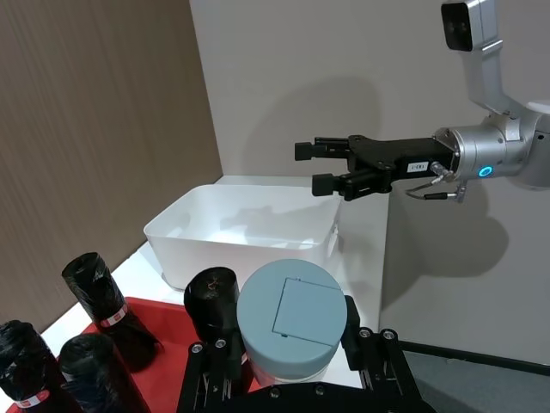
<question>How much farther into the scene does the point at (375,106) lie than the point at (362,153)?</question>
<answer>by 50.1 centimetres</answer>
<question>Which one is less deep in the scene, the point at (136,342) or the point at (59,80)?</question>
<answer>The point at (136,342), by the look of it.</answer>
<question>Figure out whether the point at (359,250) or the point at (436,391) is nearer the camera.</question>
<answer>the point at (359,250)</answer>
